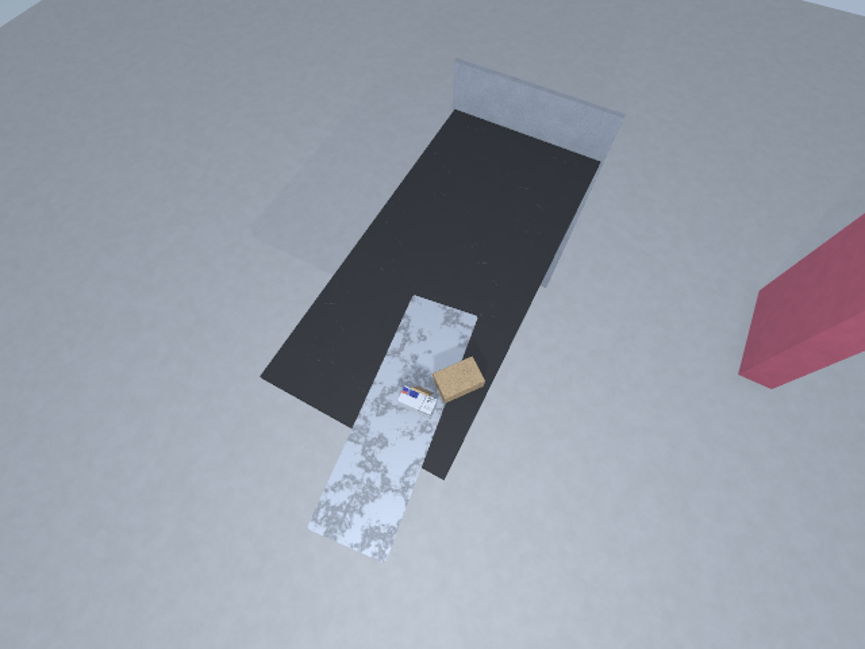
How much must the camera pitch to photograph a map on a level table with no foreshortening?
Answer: 25°
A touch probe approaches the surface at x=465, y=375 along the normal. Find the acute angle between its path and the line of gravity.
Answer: 0°
